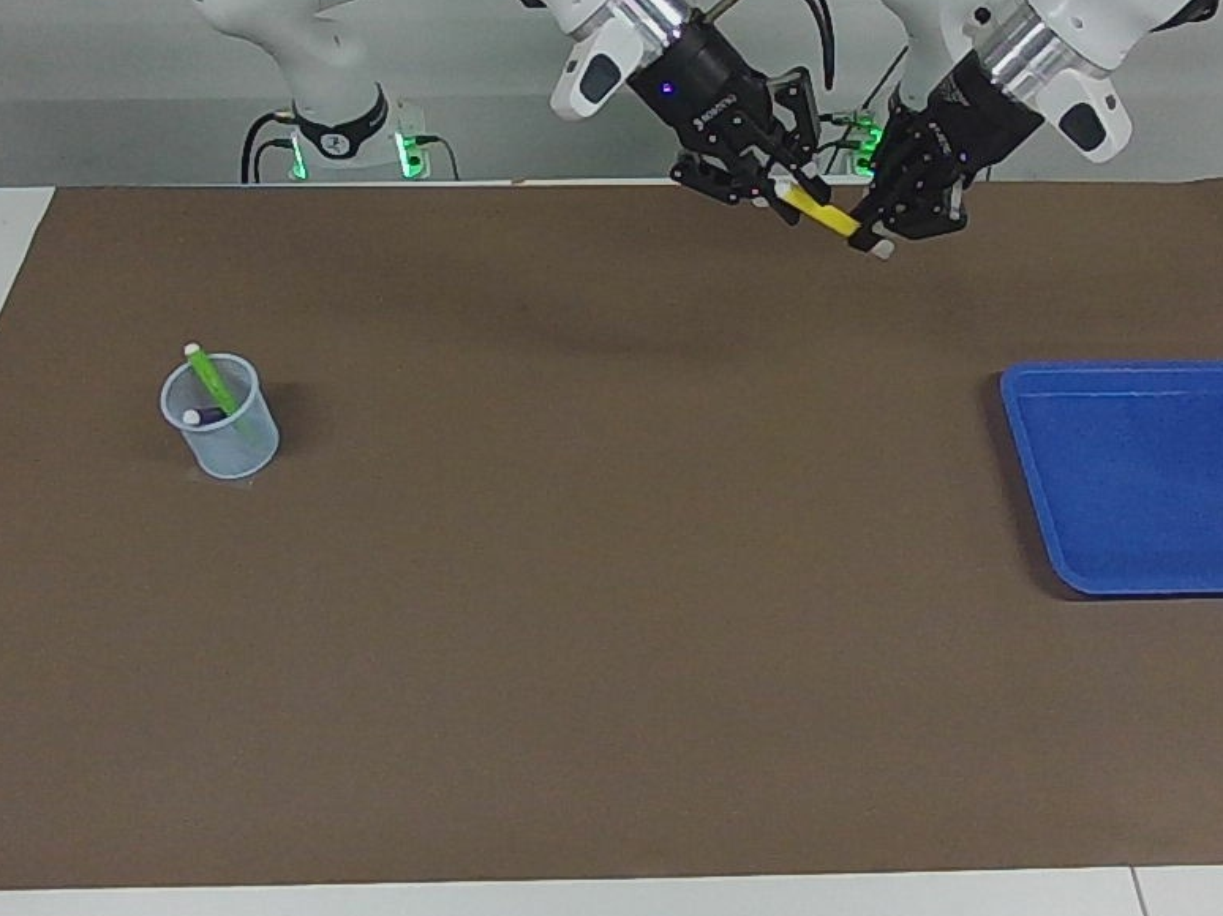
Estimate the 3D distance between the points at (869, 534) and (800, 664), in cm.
15.4
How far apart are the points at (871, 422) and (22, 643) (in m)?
0.848
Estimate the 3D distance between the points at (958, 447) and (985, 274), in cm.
25.2
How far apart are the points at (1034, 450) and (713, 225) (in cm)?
46.0
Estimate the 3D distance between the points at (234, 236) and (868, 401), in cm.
77.7
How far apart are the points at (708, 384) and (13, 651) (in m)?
0.712
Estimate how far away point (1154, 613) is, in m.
0.918
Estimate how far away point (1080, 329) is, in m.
1.114
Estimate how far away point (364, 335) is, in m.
1.099
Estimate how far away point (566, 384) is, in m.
1.062
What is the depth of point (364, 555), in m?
0.944
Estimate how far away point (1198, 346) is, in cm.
110.6
